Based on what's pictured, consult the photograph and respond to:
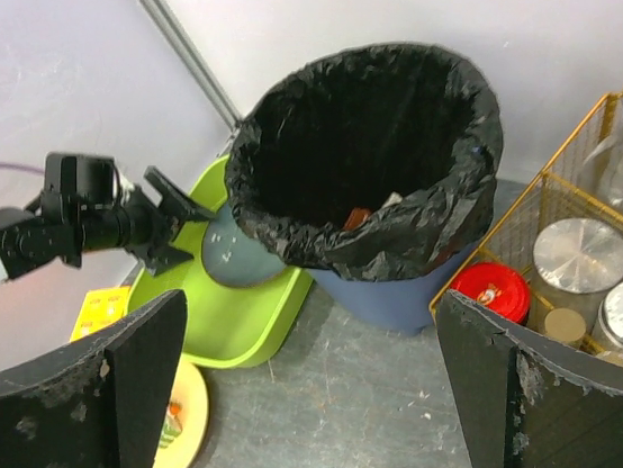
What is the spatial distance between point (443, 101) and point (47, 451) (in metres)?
0.43

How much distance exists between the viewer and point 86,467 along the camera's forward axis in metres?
0.08

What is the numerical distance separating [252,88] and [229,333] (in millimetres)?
489

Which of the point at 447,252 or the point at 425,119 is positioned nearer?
the point at 447,252

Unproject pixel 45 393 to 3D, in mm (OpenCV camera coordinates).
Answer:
(-44, 26, 72)

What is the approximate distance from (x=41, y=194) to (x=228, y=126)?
1.833 ft

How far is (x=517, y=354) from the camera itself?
0.09m

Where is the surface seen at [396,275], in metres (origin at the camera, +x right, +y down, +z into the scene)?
(0.067, 0.032, 0.345)

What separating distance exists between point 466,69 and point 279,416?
1.512ft

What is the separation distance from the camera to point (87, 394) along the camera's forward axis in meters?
0.08

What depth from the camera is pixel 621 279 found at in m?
0.33

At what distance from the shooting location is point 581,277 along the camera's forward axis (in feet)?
1.11

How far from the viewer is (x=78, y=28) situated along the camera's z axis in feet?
2.39

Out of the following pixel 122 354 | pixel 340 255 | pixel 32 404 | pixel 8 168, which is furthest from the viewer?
pixel 8 168

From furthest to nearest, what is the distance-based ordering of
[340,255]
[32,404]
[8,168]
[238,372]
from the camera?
1. [8,168]
2. [238,372]
3. [340,255]
4. [32,404]

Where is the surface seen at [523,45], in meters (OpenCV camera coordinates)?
(0.240, -0.213, 0.497)

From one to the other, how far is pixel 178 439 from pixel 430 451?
34.2 centimetres

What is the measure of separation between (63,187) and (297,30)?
0.41 metres

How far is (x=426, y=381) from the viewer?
0.52 metres

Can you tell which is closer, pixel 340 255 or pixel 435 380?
pixel 340 255

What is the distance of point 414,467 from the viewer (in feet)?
1.56

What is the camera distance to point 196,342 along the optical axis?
68.2 centimetres

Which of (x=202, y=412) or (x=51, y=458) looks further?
(x=202, y=412)
